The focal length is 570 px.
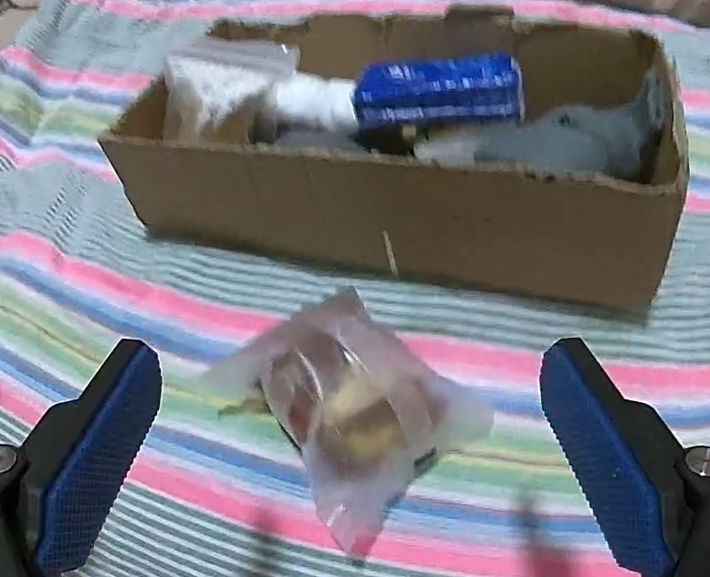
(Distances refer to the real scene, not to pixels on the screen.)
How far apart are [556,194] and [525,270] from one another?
1.73 inches

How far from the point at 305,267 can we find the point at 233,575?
13.9cm

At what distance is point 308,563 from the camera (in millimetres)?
187

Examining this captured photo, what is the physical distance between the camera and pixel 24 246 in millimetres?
286

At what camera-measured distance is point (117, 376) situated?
3.99 inches

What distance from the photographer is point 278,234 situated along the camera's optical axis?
0.250m

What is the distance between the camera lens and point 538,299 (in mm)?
230

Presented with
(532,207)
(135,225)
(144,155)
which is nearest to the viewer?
(532,207)

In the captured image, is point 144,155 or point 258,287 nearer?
point 144,155

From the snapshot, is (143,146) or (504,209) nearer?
(504,209)

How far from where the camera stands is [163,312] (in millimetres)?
258

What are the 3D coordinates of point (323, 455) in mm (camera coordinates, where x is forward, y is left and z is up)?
(200, 11, -61)

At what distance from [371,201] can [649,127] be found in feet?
0.401

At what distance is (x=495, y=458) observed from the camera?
20.0 centimetres

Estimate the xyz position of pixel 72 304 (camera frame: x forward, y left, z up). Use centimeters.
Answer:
(26.5, 14.4, -1.3)

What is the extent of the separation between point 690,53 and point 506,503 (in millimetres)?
300

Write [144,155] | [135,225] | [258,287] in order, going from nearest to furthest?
1. [144,155]
2. [258,287]
3. [135,225]

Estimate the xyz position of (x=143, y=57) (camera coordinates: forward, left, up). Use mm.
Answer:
(404, 171, 180)

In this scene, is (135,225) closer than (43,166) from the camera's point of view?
Yes

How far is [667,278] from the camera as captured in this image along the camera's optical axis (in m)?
0.229

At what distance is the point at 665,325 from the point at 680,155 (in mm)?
80

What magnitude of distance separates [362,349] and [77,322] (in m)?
0.156

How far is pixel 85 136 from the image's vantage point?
38.5 centimetres
